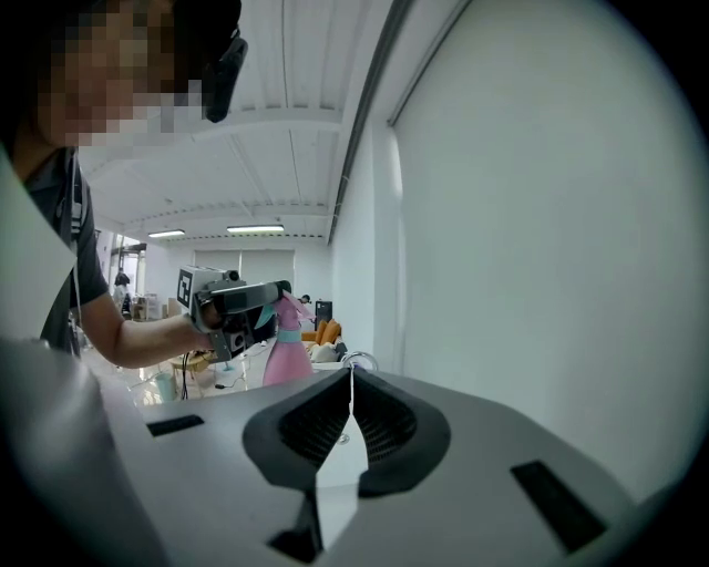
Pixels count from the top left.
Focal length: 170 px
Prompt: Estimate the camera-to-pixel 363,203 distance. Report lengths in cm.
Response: 111

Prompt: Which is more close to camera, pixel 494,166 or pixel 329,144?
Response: pixel 494,166

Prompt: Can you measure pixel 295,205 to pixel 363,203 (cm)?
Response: 213

